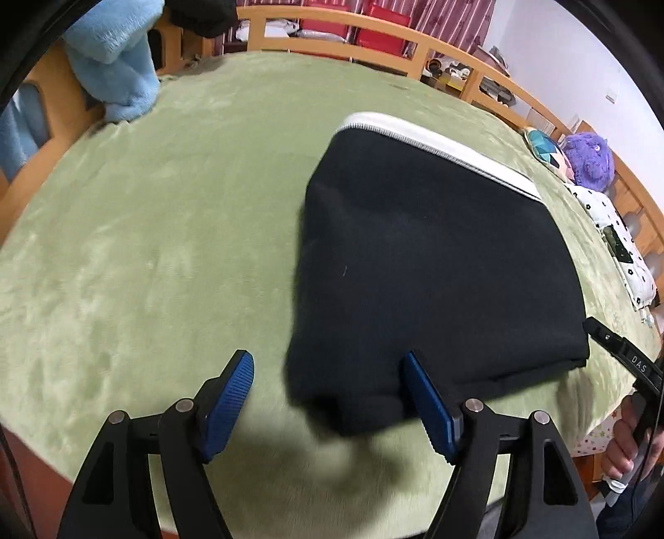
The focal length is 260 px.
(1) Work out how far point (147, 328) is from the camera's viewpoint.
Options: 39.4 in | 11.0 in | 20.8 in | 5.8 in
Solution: 5.8 in
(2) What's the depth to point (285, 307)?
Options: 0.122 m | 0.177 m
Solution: 0.177 m
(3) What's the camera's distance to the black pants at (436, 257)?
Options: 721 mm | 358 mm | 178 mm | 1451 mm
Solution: 178 mm
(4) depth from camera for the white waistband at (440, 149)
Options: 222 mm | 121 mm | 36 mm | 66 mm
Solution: 222 mm
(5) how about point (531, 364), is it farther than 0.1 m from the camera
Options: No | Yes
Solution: Yes
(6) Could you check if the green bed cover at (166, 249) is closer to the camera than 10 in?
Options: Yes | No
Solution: Yes
